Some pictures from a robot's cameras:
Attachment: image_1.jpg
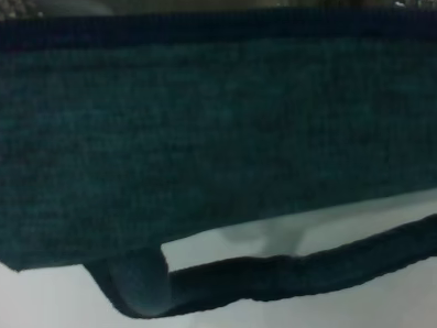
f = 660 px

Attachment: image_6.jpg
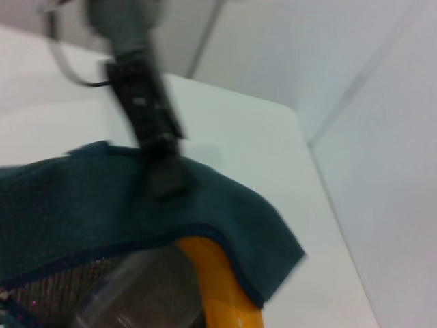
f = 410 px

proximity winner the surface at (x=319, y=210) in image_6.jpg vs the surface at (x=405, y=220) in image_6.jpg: the surface at (x=405, y=220) in image_6.jpg
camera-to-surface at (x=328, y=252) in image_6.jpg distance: 54 centimeters
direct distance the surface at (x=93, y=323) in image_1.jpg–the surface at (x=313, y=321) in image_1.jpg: 8 centimeters
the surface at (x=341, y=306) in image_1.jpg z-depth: 22 centimeters
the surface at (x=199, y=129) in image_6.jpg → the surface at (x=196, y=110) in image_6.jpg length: 4 centimeters
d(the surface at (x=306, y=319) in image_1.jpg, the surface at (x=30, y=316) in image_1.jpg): 10 centimeters
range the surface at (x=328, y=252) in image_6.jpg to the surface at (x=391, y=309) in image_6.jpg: 10 centimeters
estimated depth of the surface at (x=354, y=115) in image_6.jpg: 55 centimeters
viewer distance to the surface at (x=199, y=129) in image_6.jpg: 59 centimeters
